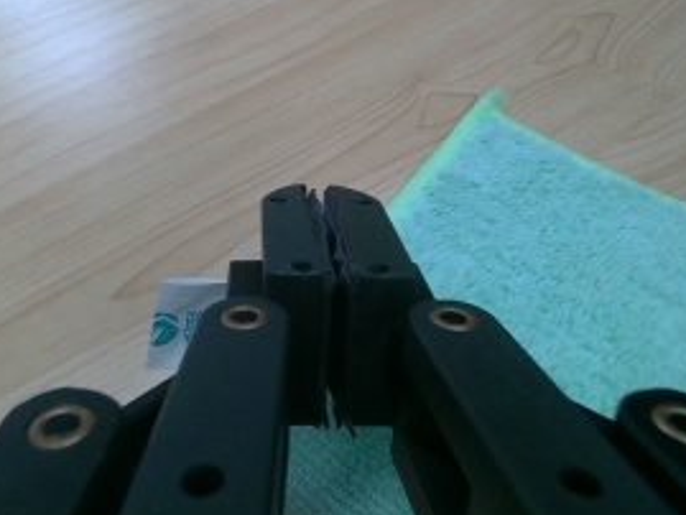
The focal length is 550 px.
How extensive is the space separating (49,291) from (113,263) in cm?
1.9

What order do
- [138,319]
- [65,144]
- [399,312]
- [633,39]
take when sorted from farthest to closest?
[633,39]
[65,144]
[138,319]
[399,312]

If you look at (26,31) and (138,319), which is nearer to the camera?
(138,319)

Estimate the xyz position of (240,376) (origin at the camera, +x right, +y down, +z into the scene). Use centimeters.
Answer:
(-1.2, 1.4, 6.6)

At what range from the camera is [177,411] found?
0.060 meters

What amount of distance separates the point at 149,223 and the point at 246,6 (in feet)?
0.381

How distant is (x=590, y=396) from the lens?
0.164 meters

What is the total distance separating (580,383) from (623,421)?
10.6 centimetres

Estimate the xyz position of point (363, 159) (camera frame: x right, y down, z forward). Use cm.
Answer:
(0.7, -3.5, 19.5)

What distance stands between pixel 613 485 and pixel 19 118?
7.77 inches

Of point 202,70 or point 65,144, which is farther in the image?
point 202,70

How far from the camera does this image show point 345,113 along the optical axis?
20.6cm

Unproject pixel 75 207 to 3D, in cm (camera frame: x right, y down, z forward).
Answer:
(-8.4, -1.6, 16.5)

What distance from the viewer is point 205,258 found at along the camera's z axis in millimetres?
164

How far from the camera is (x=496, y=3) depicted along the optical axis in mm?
258

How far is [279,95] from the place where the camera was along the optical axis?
0.672 feet

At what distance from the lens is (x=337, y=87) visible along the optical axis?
21.2 centimetres

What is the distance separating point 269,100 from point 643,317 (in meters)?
0.144

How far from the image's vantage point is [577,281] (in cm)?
18.5

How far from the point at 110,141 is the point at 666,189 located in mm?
199

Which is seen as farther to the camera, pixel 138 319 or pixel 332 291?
pixel 138 319

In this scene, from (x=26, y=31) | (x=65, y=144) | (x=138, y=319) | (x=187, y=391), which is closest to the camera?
(x=187, y=391)

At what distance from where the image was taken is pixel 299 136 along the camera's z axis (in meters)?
0.196
